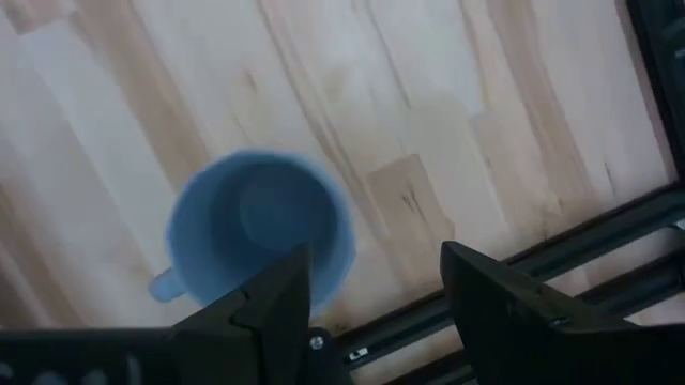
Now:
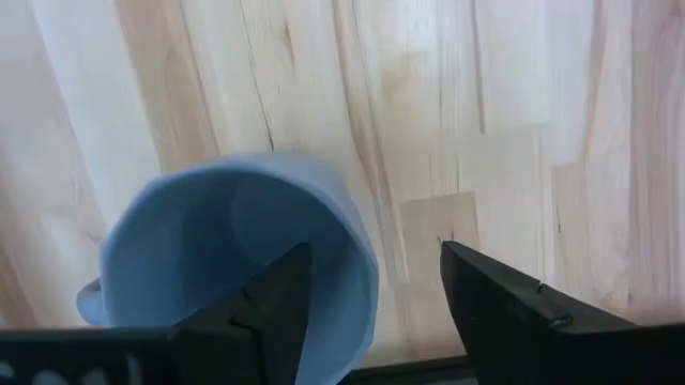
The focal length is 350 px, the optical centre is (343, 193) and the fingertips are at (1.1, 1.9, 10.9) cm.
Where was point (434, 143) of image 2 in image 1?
[376, 125]
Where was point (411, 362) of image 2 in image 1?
[411, 304]
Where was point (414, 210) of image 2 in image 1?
[377, 178]
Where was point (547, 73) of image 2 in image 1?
[441, 54]
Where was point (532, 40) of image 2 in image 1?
[422, 34]
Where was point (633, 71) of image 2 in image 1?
[499, 39]
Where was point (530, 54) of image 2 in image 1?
[424, 44]
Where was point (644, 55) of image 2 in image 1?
[504, 28]
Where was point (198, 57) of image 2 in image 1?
[188, 108]
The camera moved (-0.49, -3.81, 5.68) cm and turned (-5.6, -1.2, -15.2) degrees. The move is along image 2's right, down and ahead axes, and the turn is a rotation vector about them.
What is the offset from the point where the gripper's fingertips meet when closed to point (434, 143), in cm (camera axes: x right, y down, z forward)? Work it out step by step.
Same point in image 1: (376, 125)
Lens distortion: small
Corrected for the turn = (376, 125) rotated by (5.6, 1.2, 15.2) degrees = (406, 101)
Disparity in y = 101 - 143 = -42 px
Pixels from centre = 101 - 193 = -92 px
Depth = (focal length · move down - pixels from centre · move ahead) / disparity = (350 · (-3.81) - (-92) · 5.68) / (-42) = (-1333.5 - (-522.56)) / (-42) = -810.94 / (-42) = 19.3 cm
Right of the camera = (x - centre x) · depth / focal length = (434 - 343) · 19.3 / 350 = 5.0 cm
Down from the camera = (y - centre y) · depth / focal length = (143 - 193) · 19.3 / 350 = -2.8 cm
Offset = (right, down, depth) - fingertips = (5.0, -2.8, 19.3) - (1.1, 1.9, 10.9) = (3.9, -4.7, 8.4) cm
Between the fingers? no
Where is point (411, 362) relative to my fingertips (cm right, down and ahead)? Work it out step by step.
Same point in image 1: (411, 304)
Lens distortion: small
Corrected for the turn = (411, 304) rotated by (5.6, 1.2, 15.2) degrees = (390, 282)
Disparity in y = 282 - 362 = -80 px
Pixels from centre = 282 - 193 = 89 px
Depth = (focal length · move down - pixels from centre · move ahead) / disparity = (350 · (-3.81) - 89 · 5.68) / (-80) = (-1333.5 - 505.52) / (-80) = -1839.02 / (-80) = 23.0 cm
Right of the camera = (x - centre x) · depth / focal length = (411 - 343) · 23.0 / 350 = 4.5 cm
Down from the camera = (y - centre y) · depth / focal length = (362 - 193) · 23.0 / 350 = 11.1 cm
Offset = (right, down, depth) - fingertips = (4.5, 11.1, 23.0) - (1.1, 1.9, 10.9) = (3.4, 9.2, 12.1) cm
Between the fingers? no
